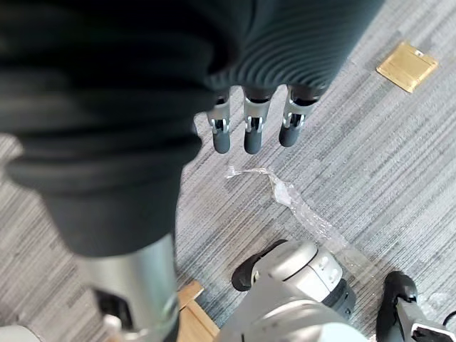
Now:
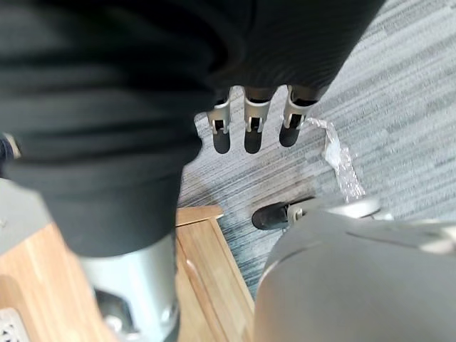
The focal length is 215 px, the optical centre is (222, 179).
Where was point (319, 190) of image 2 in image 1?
[283, 231]
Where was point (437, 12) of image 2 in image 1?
hidden
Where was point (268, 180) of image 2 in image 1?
[234, 238]
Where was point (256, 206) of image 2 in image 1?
[233, 268]
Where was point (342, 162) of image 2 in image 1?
[292, 198]
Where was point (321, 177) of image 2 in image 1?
[281, 218]
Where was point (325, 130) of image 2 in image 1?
[267, 175]
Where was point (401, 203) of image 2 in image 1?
[358, 218]
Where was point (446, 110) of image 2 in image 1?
[358, 127]
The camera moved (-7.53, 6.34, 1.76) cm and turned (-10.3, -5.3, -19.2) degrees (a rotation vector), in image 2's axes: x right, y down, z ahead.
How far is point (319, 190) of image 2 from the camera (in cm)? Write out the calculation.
In image 1: (283, 231)
Lens distortion: small
Without the rotation = (283, 231) rotated by (10.3, 5.3, 19.2) degrees = (288, 213)
Disparity in x = 288 - 319 = -31 px
Pixels from centre = 288 - 222 = 66 px
Depth = (focal length * move right - pixels from centre * move ahead) / disparity = (215 * (-7.53) - 66 * 1.76) / (-31) = (-1618.95 - 116.16) / (-31) = -1735.11 / (-31) = 56.0 cm
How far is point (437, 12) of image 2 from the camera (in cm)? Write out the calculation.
In image 1: hidden, so can't triangulate
Depth ~ 51.0 cm
